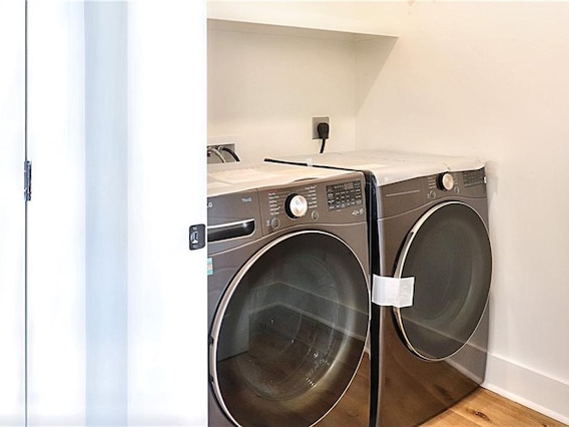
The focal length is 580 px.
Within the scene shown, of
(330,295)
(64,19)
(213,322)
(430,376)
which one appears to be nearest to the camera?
(64,19)

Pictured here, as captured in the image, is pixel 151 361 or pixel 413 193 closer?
pixel 151 361

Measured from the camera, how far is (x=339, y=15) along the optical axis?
89.3 inches

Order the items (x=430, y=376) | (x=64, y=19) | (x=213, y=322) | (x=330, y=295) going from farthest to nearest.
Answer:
(x=430, y=376), (x=330, y=295), (x=213, y=322), (x=64, y=19)

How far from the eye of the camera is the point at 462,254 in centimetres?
184

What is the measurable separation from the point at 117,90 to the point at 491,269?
1.42 meters

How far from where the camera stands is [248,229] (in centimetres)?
132

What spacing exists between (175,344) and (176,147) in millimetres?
363

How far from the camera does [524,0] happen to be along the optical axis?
72.5 inches

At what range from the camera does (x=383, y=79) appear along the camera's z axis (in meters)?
2.29

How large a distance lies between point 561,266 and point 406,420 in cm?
69

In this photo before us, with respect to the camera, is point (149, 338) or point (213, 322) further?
point (213, 322)

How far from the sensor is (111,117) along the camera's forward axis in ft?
3.46

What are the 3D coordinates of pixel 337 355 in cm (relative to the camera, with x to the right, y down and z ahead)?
(14, 37, 154)

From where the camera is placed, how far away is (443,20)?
80.4 inches

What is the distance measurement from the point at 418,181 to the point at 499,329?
0.69 metres

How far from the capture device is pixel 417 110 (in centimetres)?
217

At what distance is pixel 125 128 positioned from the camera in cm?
103

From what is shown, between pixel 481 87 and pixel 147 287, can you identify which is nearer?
pixel 147 287

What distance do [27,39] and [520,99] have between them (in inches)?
58.4

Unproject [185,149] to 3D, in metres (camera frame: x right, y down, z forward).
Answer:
(-0.18, -0.11, 1.05)

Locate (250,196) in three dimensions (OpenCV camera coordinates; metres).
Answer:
(-0.08, -0.04, 1.33)

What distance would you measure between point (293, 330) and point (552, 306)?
939 mm
